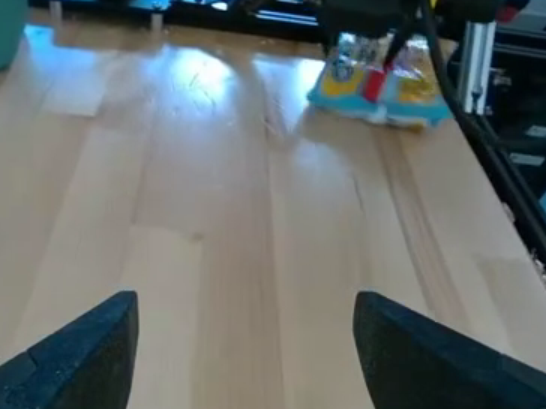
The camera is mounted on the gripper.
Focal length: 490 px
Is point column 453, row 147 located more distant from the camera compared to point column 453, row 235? Yep.
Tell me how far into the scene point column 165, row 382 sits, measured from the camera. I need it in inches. 9.4 inches.
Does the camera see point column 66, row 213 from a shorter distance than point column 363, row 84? Yep.
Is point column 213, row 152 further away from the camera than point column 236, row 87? Nope.
